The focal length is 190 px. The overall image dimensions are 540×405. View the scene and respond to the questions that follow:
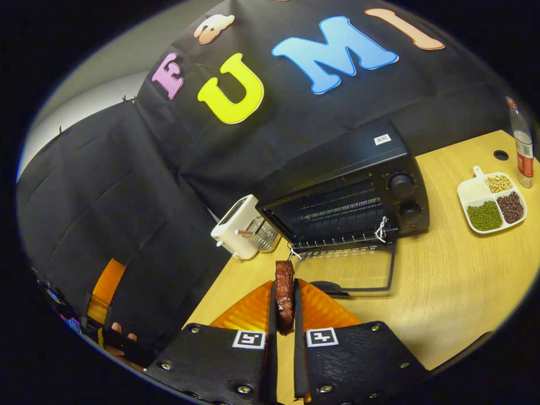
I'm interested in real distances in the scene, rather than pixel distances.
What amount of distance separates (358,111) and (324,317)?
55.6cm

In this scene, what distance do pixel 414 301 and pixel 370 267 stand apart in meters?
0.112

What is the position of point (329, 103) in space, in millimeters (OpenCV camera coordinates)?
(172, -340, 451)

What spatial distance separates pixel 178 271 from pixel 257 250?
623mm

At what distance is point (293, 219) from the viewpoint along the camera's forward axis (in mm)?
422

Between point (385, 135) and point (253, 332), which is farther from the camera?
point (385, 135)

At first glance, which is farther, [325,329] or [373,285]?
[373,285]

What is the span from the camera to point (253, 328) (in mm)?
71

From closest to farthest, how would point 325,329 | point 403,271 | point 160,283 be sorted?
point 325,329 < point 403,271 < point 160,283

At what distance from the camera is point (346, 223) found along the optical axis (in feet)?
1.138

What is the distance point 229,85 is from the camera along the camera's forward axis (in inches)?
21.57

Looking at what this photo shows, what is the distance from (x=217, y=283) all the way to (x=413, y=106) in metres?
0.876

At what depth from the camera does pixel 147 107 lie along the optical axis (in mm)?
769

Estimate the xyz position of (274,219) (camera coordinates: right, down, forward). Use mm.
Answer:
(10, 42, 391)

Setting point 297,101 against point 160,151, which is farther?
point 160,151

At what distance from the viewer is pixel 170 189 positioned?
0.904 metres

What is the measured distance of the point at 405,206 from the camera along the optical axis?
0.718 feet

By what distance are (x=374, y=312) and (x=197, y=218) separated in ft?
3.203

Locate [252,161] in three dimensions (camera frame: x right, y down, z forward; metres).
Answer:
(-0.071, -0.189, 0.715)

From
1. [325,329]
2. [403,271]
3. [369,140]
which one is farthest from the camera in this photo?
[369,140]

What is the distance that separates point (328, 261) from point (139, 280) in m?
0.956

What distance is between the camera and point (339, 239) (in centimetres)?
32.8

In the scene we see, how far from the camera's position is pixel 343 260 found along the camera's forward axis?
31.1cm
